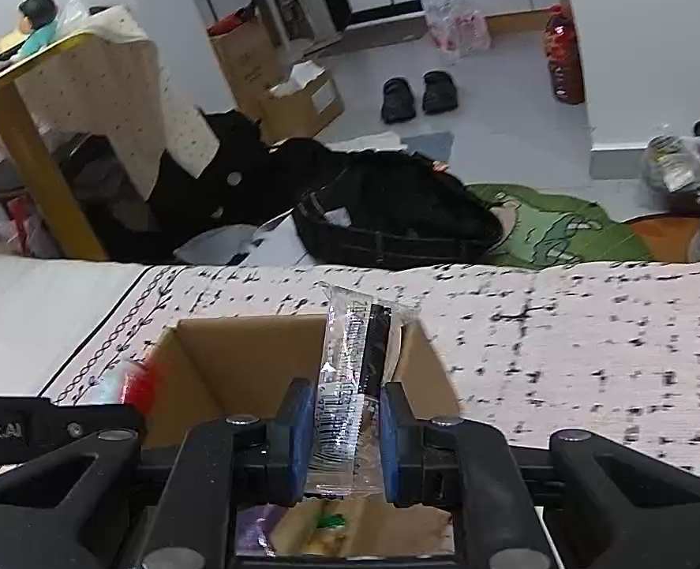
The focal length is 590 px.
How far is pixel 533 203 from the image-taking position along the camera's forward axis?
4.153 ft

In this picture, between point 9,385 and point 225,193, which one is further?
point 225,193

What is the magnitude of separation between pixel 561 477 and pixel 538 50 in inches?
86.19

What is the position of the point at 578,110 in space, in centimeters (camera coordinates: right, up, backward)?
(65.1, 48.6, -153.1)

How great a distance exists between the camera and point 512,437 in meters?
0.307

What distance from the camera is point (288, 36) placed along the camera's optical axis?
3.017 metres

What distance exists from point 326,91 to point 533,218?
1.018 meters

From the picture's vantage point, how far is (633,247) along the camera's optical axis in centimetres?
104.1

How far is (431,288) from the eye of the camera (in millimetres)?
429

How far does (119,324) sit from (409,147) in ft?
4.207

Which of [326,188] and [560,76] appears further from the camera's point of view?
[560,76]

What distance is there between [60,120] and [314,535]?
1.271m

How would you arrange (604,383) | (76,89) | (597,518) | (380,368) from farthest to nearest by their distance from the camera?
1. (76,89)
2. (604,383)
3. (380,368)
4. (597,518)

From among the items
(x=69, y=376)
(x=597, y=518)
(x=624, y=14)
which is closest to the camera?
(x=597, y=518)

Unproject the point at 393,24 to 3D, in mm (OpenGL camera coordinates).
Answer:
(227, 1349, -2856)

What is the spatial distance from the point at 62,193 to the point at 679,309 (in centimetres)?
103.9

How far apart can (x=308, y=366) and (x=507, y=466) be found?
0.239m

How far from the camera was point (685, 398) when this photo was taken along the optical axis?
0.275 meters

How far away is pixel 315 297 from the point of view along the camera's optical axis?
0.466 meters

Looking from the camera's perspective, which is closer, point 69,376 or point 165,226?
point 69,376

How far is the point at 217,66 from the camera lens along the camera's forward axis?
69.15 inches

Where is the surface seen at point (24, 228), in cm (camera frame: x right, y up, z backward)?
(-84.2, 13.5, -135.0)

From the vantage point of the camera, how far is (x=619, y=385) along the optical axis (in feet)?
0.995
